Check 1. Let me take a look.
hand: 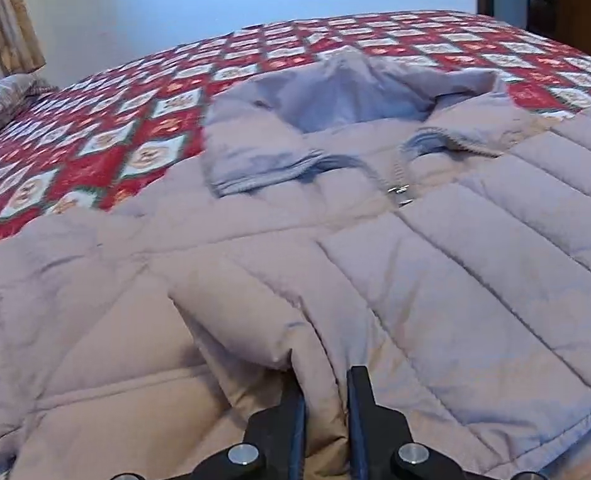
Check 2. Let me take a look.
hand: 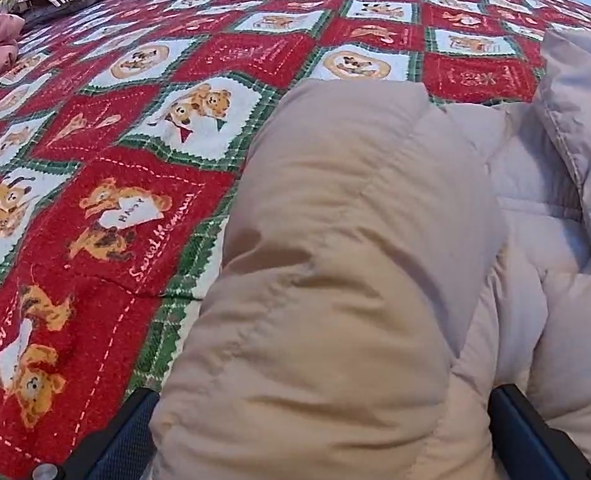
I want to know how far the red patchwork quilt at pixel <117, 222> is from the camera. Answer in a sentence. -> The distance from the camera to the red patchwork quilt at pixel <117, 222> comes out to 164 mm.
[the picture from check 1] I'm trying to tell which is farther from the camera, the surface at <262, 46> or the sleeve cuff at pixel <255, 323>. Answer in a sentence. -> Between the sleeve cuff at pixel <255, 323> and the surface at <262, 46>, the one that lies farther from the camera is the surface at <262, 46>.
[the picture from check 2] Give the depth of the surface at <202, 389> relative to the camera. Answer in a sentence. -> From the lens, the surface at <202, 389> is about 65 mm away.
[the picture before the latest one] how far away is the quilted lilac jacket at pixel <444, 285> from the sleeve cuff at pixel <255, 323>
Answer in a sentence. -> A string stretched from the sleeve cuff at pixel <255, 323> to the quilted lilac jacket at pixel <444, 285> would measure 84 mm.
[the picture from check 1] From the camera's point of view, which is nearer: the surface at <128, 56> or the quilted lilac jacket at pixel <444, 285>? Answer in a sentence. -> For the surface at <128, 56> versus the quilted lilac jacket at pixel <444, 285>, closer to the camera is the quilted lilac jacket at pixel <444, 285>.
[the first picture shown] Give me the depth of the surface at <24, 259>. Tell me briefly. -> The scene depth at the surface at <24, 259> is 229 mm.
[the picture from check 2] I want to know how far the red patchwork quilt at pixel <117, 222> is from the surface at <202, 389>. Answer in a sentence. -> The vector from the red patchwork quilt at pixel <117, 222> to the surface at <202, 389> has a length of 123 mm.
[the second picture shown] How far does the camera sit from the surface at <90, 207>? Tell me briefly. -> The surface at <90, 207> is at a depth of 172 mm.
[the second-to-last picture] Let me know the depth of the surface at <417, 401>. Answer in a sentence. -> The distance between the lens and the surface at <417, 401> is 118 mm.
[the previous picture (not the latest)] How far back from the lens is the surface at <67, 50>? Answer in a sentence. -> The camera sees the surface at <67, 50> at a depth of 1715 mm.
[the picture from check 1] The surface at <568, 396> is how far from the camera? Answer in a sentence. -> Seen from the camera, the surface at <568, 396> lies at a depth of 97 mm.
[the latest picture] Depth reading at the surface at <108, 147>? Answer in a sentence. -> The surface at <108, 147> appears at a camera distance of 205 mm.
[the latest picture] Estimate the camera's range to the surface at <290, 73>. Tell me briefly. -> The depth of the surface at <290, 73> is 262 mm.
